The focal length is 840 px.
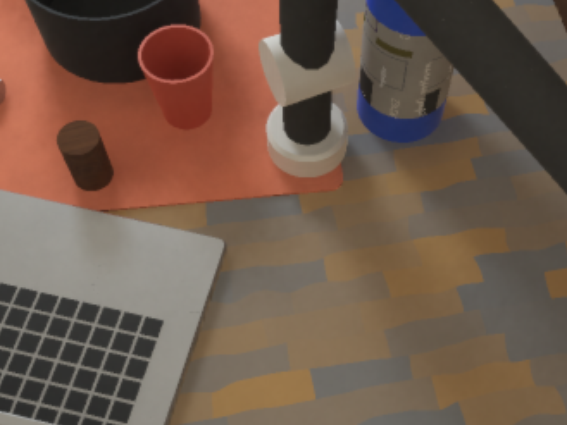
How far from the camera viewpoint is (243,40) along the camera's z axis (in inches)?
35.23

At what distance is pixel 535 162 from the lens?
0.81m

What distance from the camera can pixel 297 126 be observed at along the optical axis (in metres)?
0.76

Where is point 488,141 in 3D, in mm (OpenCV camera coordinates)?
(204, -70, 828)

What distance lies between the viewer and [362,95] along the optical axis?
809 mm

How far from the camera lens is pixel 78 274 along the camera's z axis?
2.477ft

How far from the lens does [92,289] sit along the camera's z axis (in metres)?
0.75

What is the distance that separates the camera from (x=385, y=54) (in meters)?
0.73

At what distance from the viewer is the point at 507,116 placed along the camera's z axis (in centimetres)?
51.7

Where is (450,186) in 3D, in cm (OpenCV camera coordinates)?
(16.1, -2.5, 80.3)
